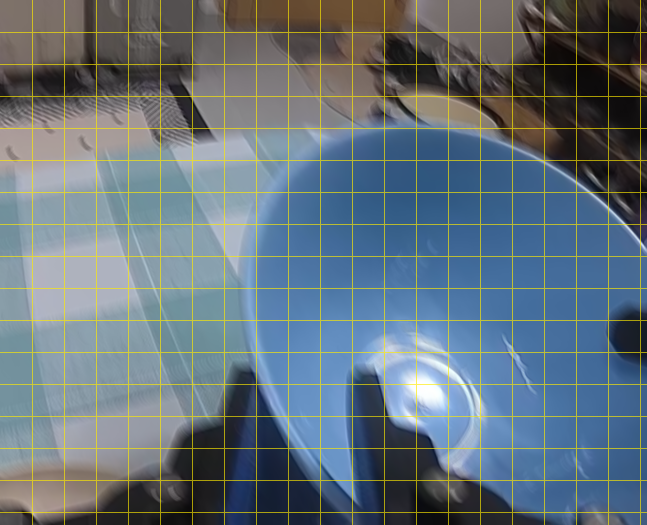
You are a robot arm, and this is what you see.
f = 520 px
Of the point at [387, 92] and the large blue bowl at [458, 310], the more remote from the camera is the point at [387, 92].
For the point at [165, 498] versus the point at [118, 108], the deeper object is the point at [118, 108].
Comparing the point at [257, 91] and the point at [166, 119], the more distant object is the point at [257, 91].
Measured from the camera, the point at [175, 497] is 2.8 inches away.
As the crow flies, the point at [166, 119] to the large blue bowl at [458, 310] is 69.0 inches.
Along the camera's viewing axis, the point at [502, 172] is 6.4 inches out.
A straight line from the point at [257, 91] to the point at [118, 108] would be 22.6 inches long.
